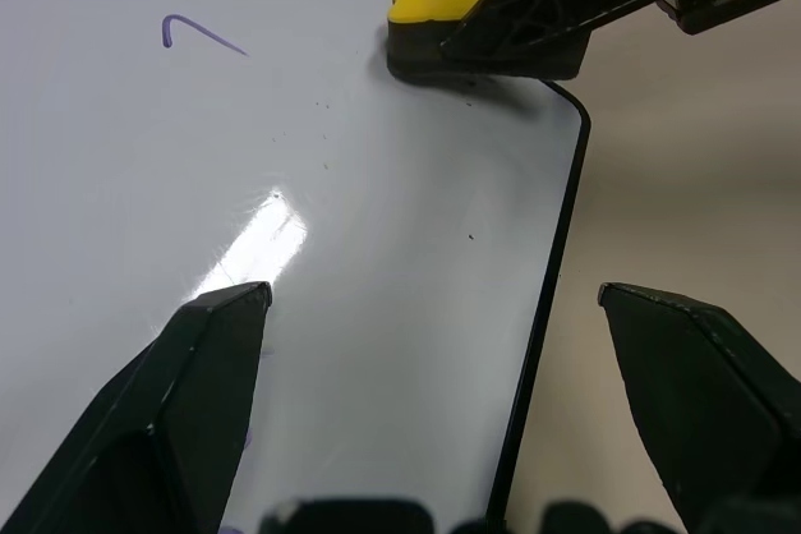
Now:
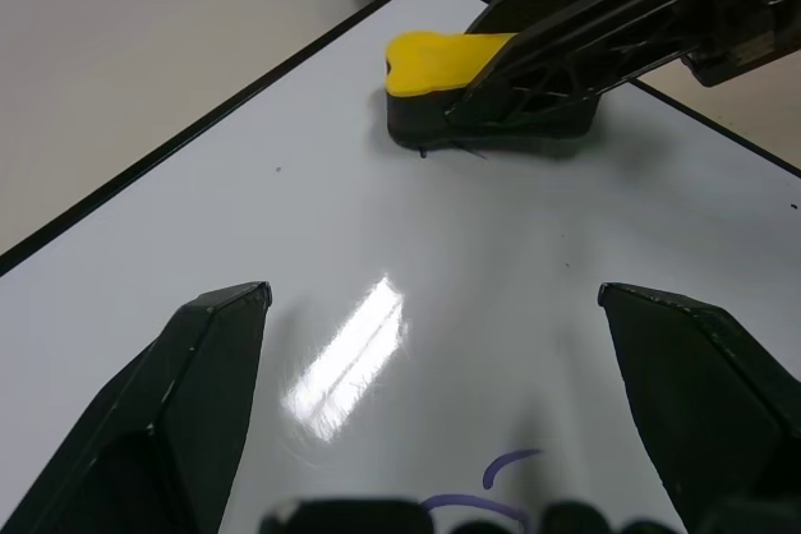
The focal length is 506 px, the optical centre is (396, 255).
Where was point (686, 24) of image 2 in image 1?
moved
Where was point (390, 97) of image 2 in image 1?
moved
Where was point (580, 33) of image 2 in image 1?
moved
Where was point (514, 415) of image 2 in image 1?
hidden
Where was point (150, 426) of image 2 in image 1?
on the gripper
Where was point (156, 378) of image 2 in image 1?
on the gripper
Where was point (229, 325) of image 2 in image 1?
on the gripper
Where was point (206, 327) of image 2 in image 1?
on the gripper
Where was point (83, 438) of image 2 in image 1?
on the gripper
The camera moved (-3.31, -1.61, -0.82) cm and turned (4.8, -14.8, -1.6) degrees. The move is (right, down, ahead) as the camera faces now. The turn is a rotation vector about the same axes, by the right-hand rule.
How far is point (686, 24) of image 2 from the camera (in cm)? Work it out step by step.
Same point in image 1: it moved, so can't triangulate
Depth ≈ 12.0 cm
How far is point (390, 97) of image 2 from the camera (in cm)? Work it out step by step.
Same point in image 1: it moved, so can't triangulate
Depth ≈ 15.1 cm
